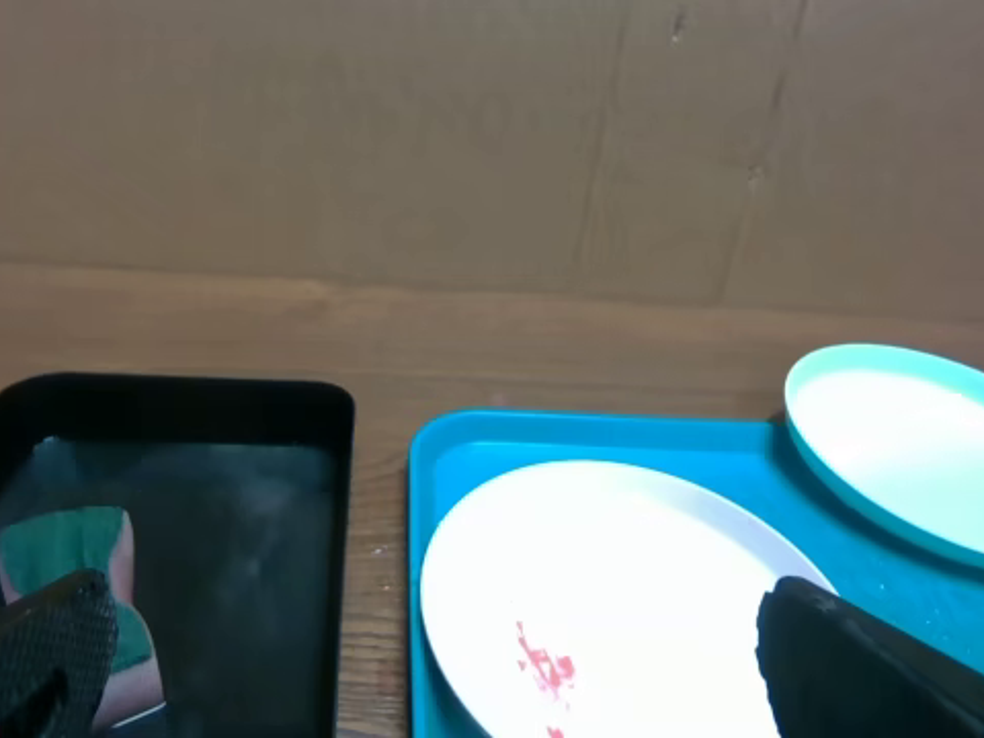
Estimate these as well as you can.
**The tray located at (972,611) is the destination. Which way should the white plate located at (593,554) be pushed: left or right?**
Right

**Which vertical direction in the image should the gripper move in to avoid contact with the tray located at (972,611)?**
Up

